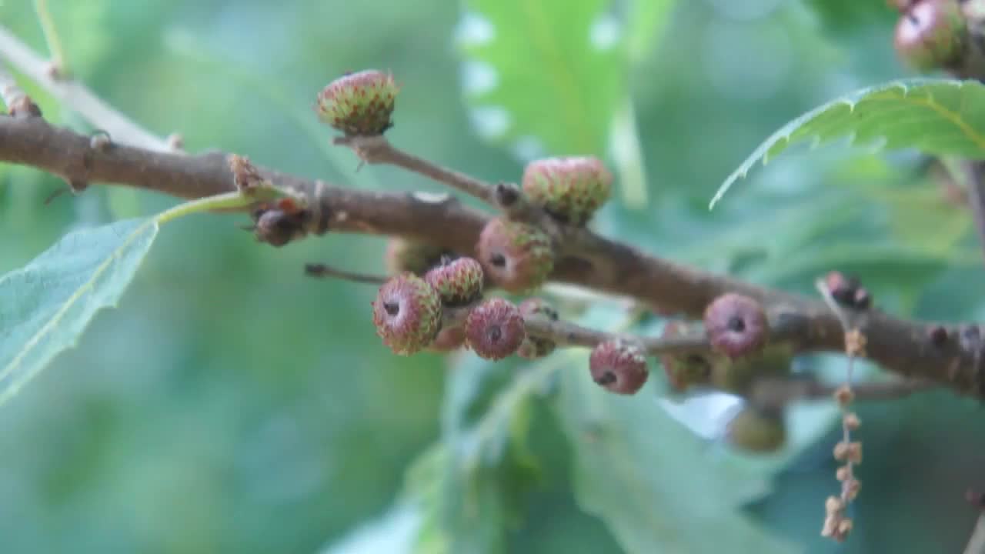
What is the depth value of the green leaf @ x=656, y=475? -> 22.4 cm
Quick one: depth of the acorn @ x=567, y=186? -> 17.7 cm
